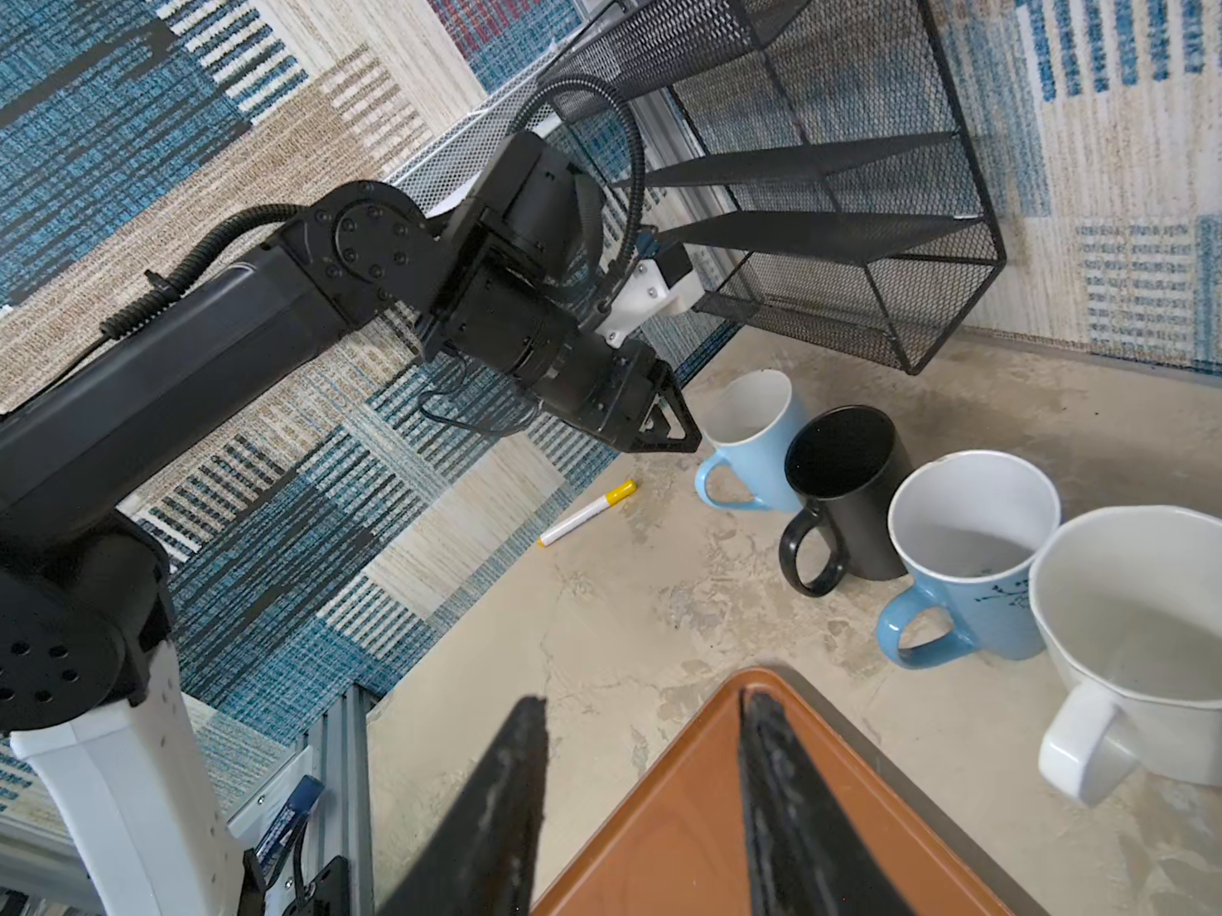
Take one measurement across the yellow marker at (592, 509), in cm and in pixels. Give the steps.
True size ~ 13.6 cm
Edge pixels: (539, 542), (635, 484)
Apparent size = sqrt((635 - 539)**2 + (542 - 484)**2) = 112 px
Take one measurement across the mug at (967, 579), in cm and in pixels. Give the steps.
True size ~ 11.5 cm
Edge pixels: (960, 656), (981, 450)
Apparent size = sqrt((981 - 960)**2 + (656 - 450)**2) = 207 px
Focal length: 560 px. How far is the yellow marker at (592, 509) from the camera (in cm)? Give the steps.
Distance = focal length * true size / apparent size = 560 * 13.6 / 112 = 68.0 cm
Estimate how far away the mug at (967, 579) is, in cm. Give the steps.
Distance = focal length * true size / apparent size = 560 * 11.5 / 207 = 31.1 cm
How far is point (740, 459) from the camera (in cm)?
46.0
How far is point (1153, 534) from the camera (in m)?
0.249
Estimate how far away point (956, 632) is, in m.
0.335
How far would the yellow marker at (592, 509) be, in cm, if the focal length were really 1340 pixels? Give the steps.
Distance = focal length * true size / apparent size = 1340 * 13.6 / 112 = 162.7 cm
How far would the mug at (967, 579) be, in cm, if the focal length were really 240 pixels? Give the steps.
Distance = focal length * true size / apparent size = 240 * 11.5 / 207 = 13.3 cm
